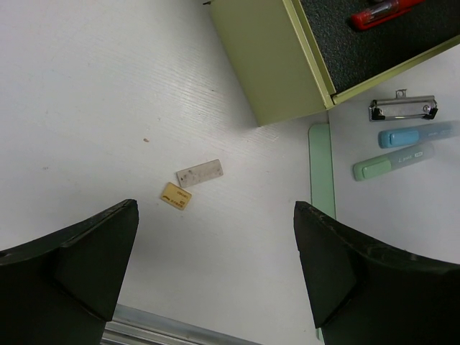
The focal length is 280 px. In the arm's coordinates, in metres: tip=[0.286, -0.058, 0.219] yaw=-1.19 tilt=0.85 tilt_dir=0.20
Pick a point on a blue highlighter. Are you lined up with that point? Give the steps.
Blue highlighter: at (413, 135)
Spot straight below the gripper: (190, 179)
Offset right in the picture ≈ 0.293 m
Offset up in the picture ≈ 0.057 m
Picture right, in the arm's axes = (cos(yaw), sin(yaw)) = (cos(-1.19), sin(-1.19)) = (0.372, -0.928)
Picture up, in the arm's axes = (-sin(yaw), cos(yaw)) = (0.928, 0.372)
Move = offset right * picture right + offset up * picture up = 0.293 * (0.372, -0.928) + 0.057 * (0.928, 0.372) = (0.162, -0.251) m
Target = tip + move = (0.286, -0.058) + (0.162, -0.251) = (0.448, -0.309) m
Distance to move = sqrt(0.162^2 + (-0.251)^2) = 0.299 m
Lined up (within 0.02 m)? 0.299 >= 0.02, so no
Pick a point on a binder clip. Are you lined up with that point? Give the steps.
Binder clip: at (402, 108)
Spot straight below the gripper: (190, 179)
Offset right in the picture ≈ 0.287 m
Offset up in the picture ≈ 0.094 m
Picture right, in the arm's axes = (cos(yaw), sin(yaw)) = (cos(-1.19), sin(-1.19)) = (0.372, -0.928)
Picture up, in the arm's axes = (-sin(yaw), cos(yaw)) = (0.928, 0.372)
Move = offset right * picture right + offset up * picture up = 0.287 * (0.372, -0.928) + 0.094 * (0.928, 0.372) = (0.194, -0.231) m
Target = tip + move = (0.286, -0.058) + (0.194, -0.231) = (0.480, -0.289) m
Distance to move = sqrt(0.194^2 + (-0.231)^2) = 0.302 m
Lined up (within 0.02 m)? 0.302 >= 0.02, so no
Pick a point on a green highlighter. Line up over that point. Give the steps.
Green highlighter: at (392, 162)
Spot straight below the gripper: (190, 179)
Offset right in the picture ≈ 0.267 m
Offset up in the picture ≈ 0.021 m
Picture right, in the arm's axes = (cos(yaw), sin(yaw)) = (cos(-1.19), sin(-1.19)) = (0.372, -0.928)
Picture up, in the arm's axes = (-sin(yaw), cos(yaw)) = (0.928, 0.372)
Move = offset right * picture right + offset up * picture up = 0.267 * (0.372, -0.928) + 0.021 * (0.928, 0.372) = (0.119, -0.240) m
Target = tip + move = (0.286, -0.058) + (0.119, -0.240) = (0.405, -0.298) m
Distance to move = sqrt(0.119^2 + (-0.240)^2) = 0.268 m
Lined up before moving (within 0.02 m)? 0.268 >= 0.02, so no
